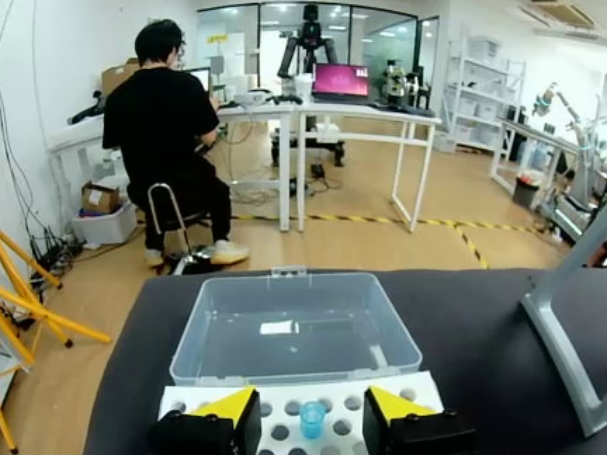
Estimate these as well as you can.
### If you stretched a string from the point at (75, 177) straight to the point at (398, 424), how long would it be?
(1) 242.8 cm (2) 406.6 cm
(1) 242.8 cm

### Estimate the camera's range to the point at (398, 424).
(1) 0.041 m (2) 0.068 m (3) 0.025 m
(2) 0.068 m

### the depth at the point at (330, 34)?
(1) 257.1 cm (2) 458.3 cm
(2) 458.3 cm

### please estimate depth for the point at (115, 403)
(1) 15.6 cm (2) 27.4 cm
(1) 15.6 cm

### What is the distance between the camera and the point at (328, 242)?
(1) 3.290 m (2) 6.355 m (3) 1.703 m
(3) 1.703 m

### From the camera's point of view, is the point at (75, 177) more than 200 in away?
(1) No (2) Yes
(1) No

